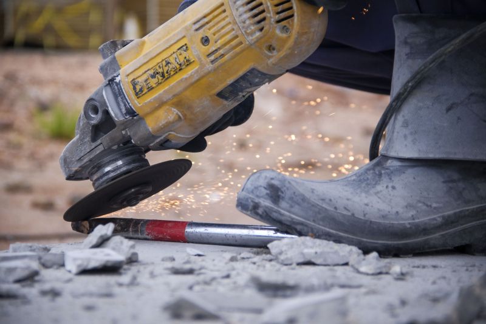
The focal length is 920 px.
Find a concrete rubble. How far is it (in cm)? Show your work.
Position in the image: (93, 260)
Edges: (64, 261), (124, 259)
Size in the image = √((124 - 64)² + (261 - 259)²) = 60 px
True size ≈ 6.2 cm
Distance from the camera = focal length · true size / size in the image = 920 · 6.2 / 60 = 95.1 cm
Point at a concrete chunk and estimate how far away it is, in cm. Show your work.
Position in the image: (311, 251)
Edges: (268, 246), (361, 255)
Size in the image = √((361 - 268)² + (255 - 246)²) = 93 px
True size ≈ 10.2 cm
Distance from the camera = focal length · true size / size in the image = 920 · 10.2 / 93 = 100.9 cm
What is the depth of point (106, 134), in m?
1.172
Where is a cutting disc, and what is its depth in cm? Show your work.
Position in the image: (128, 190)
Edges: (64, 217), (191, 162)
Size in the image = √((191 - 64)² + (217 - 162)²) = 138 px
True size ≈ 17.8 cm
Distance from the camera = focal length · true size / size in the image = 920 · 17.8 / 138 = 118.7 cm
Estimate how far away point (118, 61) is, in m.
1.162
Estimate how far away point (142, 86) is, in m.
1.134
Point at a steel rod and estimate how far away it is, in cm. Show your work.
Position in the image: (188, 232)
Edges: (71, 225), (295, 236)
Size in the image = √((295 - 71)² + (236 - 225)²) = 224 px
True size ≈ 27.9 cm
Distance from the camera = focal length · true size / size in the image = 920 · 27.9 / 224 = 114.6 cm
